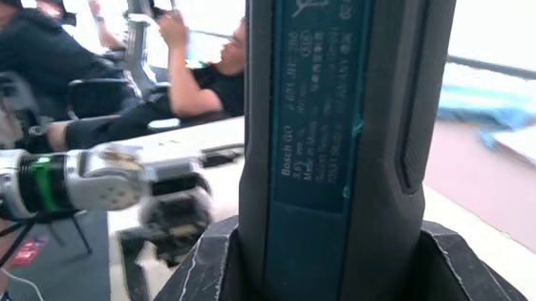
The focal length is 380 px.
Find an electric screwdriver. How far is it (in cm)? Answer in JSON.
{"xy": [350, 31], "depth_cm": 5.6}
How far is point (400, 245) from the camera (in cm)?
7.0
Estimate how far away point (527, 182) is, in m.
0.500
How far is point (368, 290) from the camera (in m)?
0.071
